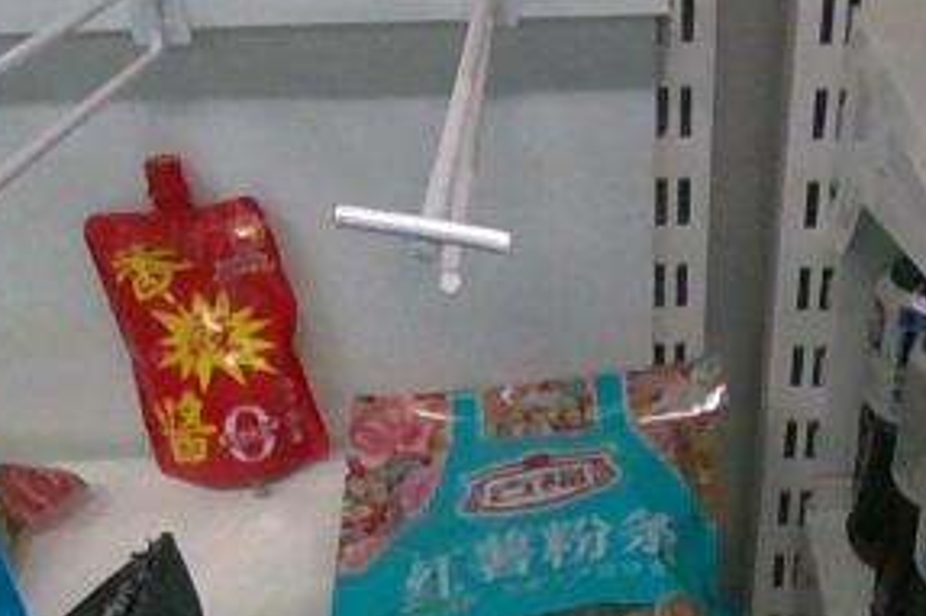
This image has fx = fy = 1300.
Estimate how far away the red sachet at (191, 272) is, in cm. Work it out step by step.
Actual size ≈ 17.9 cm
Opposite edges: (154, 158), (260, 483)
Size in the image = √((260 - 154)² + (483 - 158)²) = 342 px
Distance from the camera = focal length × actual size / size in the image = 1300 × 17.9 / 342 = 68.0 cm
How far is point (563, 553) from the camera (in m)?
0.567
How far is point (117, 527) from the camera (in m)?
0.660
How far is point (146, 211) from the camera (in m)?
0.644
